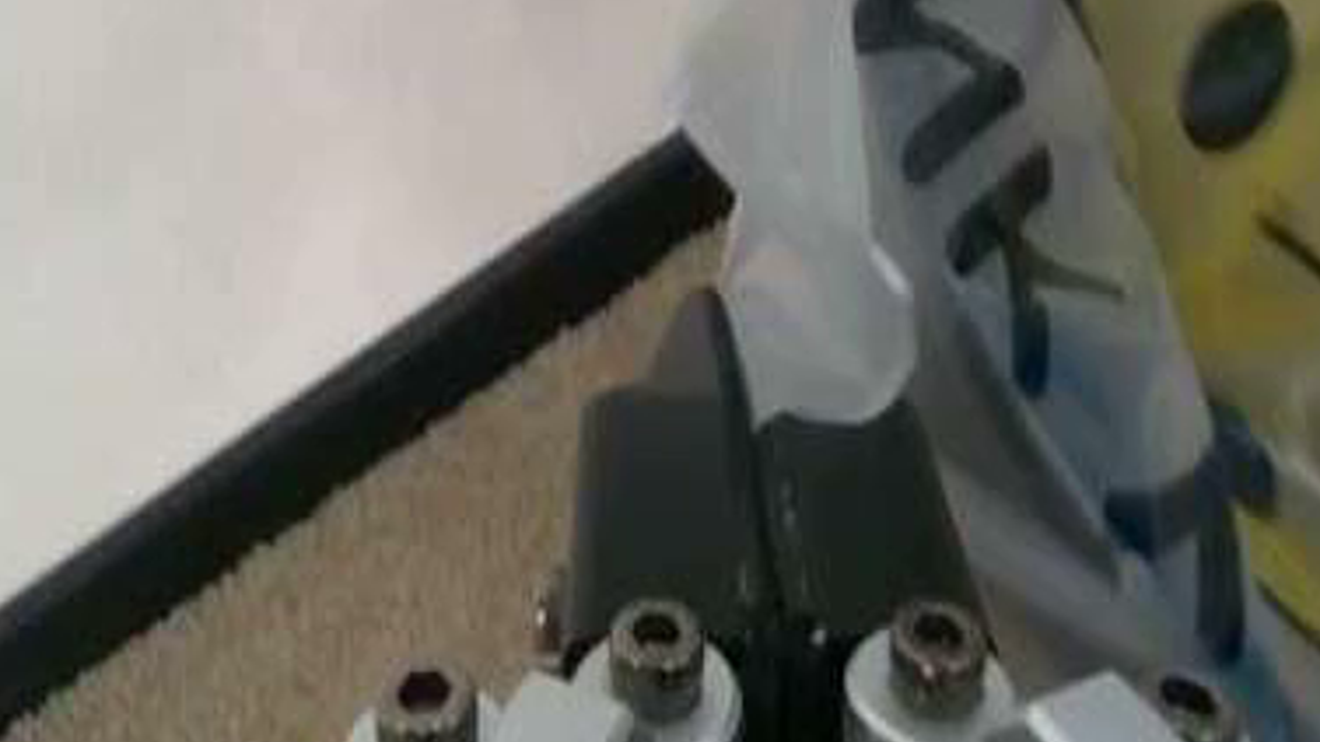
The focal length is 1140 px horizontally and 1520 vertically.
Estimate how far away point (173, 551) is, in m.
0.485
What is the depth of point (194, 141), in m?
0.396
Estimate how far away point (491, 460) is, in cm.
51.1
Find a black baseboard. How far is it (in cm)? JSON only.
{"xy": [215, 526], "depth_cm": 48.8}
